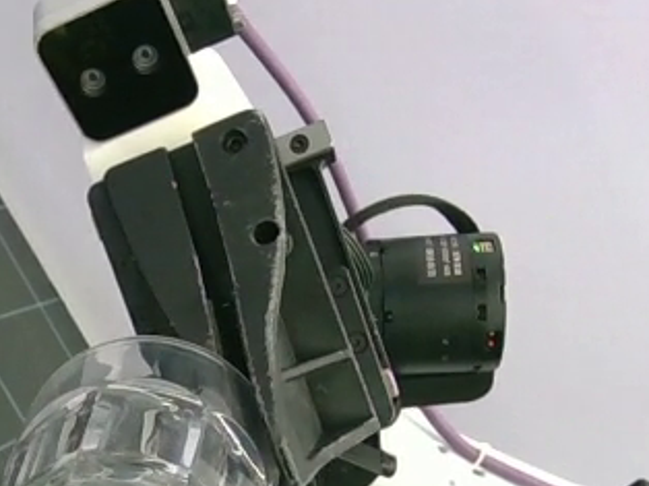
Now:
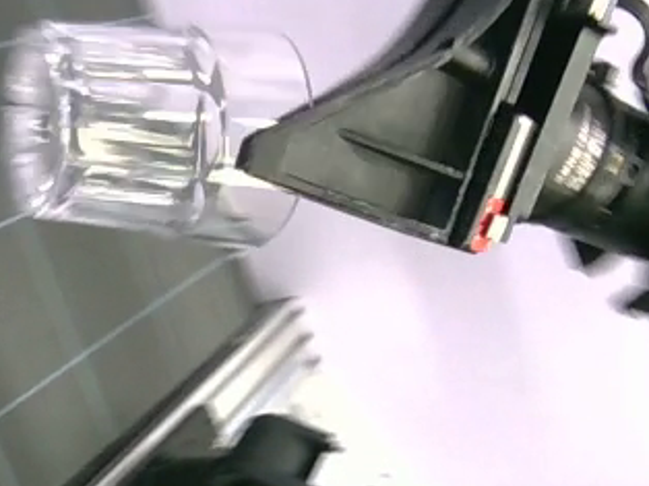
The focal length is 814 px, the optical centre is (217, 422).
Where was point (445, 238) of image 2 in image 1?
moved
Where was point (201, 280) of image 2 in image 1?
out of view
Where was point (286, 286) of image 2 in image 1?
out of view
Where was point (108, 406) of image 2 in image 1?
out of view
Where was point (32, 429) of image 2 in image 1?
out of view
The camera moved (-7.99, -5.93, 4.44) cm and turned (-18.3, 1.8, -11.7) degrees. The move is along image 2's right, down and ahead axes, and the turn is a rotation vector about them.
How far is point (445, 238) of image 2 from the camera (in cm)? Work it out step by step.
Same point in image 1: it moved, so can't triangulate
Estimated depth ≈ 29.7 cm
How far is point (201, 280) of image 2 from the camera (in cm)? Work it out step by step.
Same point in image 1: out of view, so can't triangulate
Estimated depth ≈ 73.8 cm
